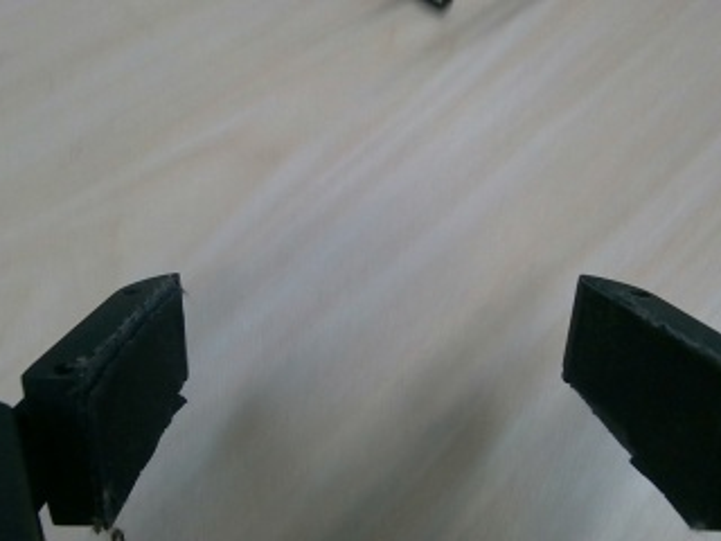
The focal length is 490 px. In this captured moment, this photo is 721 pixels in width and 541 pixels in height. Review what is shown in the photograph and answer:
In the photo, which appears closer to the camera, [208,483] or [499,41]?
[208,483]

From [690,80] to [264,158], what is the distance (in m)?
0.15

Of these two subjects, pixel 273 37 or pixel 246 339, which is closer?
pixel 246 339

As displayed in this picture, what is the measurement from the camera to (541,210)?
0.15m

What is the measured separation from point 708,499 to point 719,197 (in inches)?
4.66

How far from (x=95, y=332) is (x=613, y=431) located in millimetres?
88

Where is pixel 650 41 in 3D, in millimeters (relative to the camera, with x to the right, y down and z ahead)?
(107, -85, 186)

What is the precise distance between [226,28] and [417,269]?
0.12m

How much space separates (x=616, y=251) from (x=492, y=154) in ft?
0.15

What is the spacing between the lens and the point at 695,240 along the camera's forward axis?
14.9cm

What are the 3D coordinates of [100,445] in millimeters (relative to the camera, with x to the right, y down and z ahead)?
(-35, 24, 64)

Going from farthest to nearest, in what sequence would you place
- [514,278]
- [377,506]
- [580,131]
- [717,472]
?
[580,131] > [514,278] > [377,506] > [717,472]

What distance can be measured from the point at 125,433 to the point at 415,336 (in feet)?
0.26

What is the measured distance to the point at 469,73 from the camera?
6.91 inches

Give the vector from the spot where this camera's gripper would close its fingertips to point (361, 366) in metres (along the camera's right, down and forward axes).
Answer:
(-0.003, 0.018, 0.015)

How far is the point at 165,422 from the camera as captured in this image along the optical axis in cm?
8.6

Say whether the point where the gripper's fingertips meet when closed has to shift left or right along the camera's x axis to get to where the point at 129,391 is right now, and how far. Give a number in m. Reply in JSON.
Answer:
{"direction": "left", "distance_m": 0.039}

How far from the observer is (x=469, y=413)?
0.409ft

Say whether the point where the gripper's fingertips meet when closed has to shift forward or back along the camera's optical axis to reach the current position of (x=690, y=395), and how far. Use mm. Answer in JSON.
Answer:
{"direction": "back", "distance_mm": 41}

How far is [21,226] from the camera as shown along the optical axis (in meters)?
0.14

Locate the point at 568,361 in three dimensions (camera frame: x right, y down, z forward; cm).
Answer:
(4.1, 1.8, 10.0)

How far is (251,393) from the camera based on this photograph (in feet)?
0.41

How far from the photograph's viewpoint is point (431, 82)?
173 mm

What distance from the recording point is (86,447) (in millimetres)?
63

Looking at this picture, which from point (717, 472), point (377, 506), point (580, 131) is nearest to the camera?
point (717, 472)

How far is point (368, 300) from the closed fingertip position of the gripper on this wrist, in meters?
0.02

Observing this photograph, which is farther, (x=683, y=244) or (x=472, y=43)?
(x=472, y=43)
